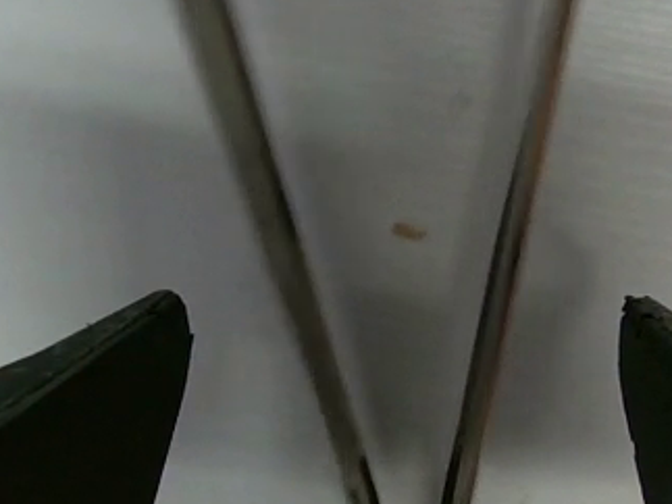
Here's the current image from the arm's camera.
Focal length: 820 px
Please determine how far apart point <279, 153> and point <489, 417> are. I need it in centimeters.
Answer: About 7.5 cm
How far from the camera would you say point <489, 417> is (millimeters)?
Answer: About 181 mm
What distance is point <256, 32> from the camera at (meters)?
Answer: About 0.146 m
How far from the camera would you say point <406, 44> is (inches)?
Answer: About 5.6 in
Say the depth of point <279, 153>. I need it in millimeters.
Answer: About 157 mm
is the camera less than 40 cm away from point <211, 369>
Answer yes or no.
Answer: Yes
